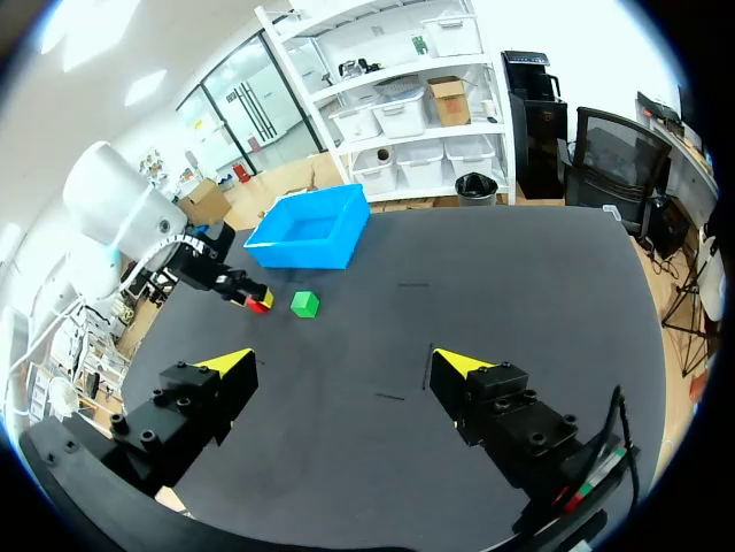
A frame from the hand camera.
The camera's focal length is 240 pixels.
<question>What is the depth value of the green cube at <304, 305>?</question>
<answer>about 0.355 m</answer>
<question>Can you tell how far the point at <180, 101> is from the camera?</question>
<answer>about 2.735 m</answer>
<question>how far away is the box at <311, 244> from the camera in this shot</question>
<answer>about 0.385 m</answer>
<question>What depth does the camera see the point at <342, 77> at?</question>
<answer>about 1.105 m</answer>
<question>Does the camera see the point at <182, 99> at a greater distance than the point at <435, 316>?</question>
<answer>yes</answer>
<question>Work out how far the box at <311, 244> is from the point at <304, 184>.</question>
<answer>about 2.485 m</answer>
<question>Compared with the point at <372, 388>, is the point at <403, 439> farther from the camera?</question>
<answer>no</answer>
